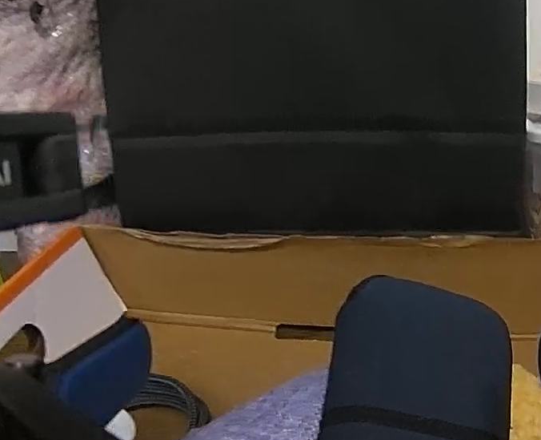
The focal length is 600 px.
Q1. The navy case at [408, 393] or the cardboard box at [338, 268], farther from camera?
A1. The cardboard box sits farther back.

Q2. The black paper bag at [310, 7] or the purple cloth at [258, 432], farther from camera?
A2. The black paper bag sits farther back.

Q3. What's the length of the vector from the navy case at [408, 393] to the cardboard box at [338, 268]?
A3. About 16.0 cm, straight-line.

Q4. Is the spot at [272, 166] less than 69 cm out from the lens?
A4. yes

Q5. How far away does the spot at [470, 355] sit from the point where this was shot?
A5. 20.9 cm from the camera.

